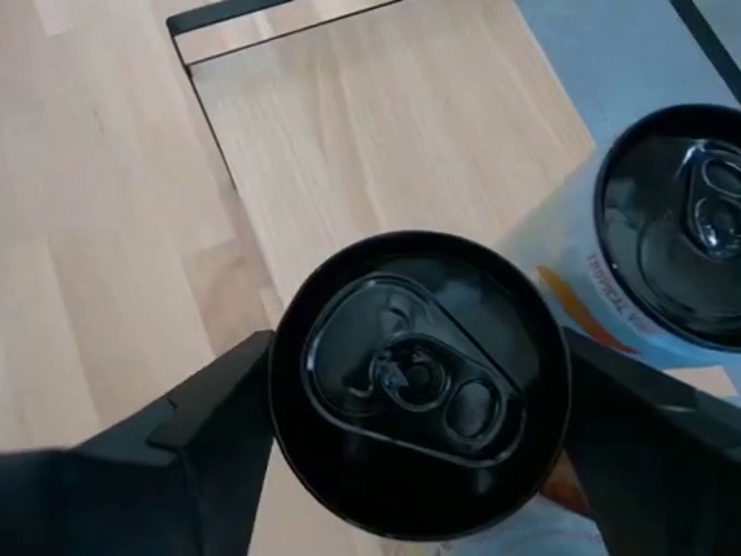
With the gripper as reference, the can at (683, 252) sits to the right.
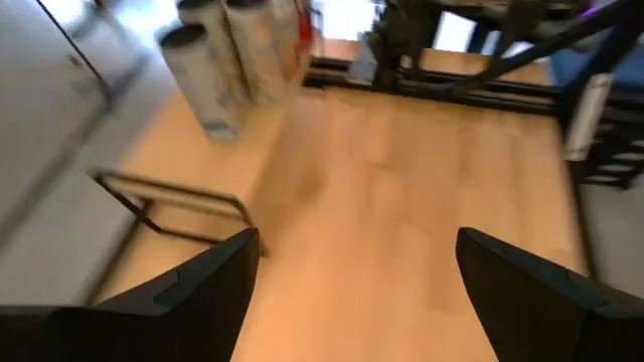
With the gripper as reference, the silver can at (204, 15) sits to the left.
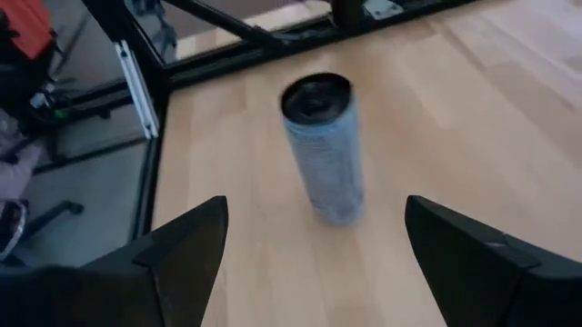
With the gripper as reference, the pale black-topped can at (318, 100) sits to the right.
